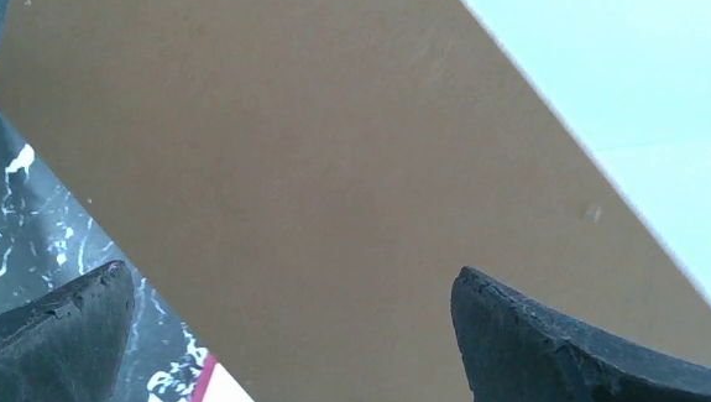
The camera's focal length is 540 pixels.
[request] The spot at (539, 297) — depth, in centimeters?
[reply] About 23.5 centimeters from the camera.
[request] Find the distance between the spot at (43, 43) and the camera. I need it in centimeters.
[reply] I'd estimate 30.3 centimeters.
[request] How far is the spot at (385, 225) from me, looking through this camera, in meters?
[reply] Roughly 0.254 meters.
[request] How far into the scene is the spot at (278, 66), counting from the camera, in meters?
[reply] The depth is 0.235 meters.
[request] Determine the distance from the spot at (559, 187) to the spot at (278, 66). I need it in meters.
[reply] Looks like 0.126 meters.
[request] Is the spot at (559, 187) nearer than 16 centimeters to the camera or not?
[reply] Nope
